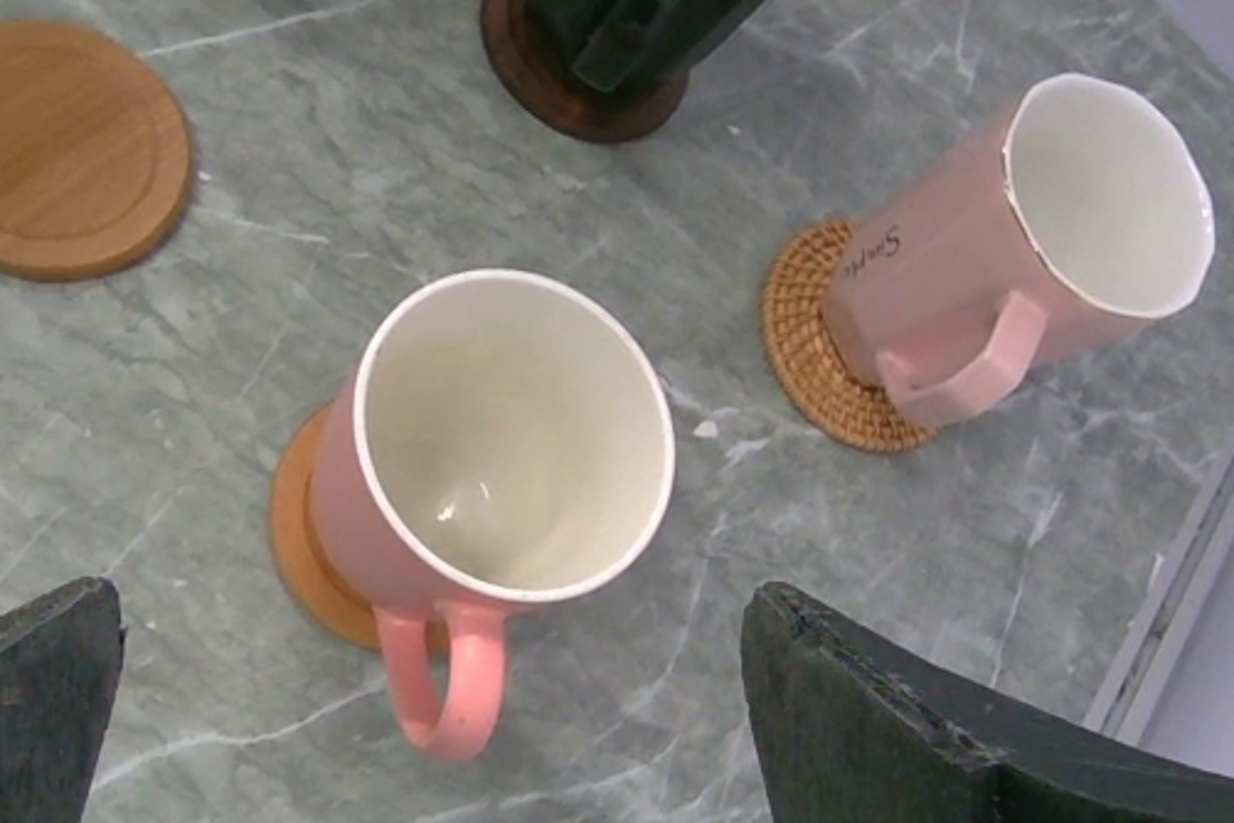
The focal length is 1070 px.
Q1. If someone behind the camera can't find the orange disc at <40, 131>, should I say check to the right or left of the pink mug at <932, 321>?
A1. left

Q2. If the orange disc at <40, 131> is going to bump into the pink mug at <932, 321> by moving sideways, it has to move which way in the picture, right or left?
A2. right

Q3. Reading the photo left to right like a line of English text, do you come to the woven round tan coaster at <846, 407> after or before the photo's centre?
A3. after

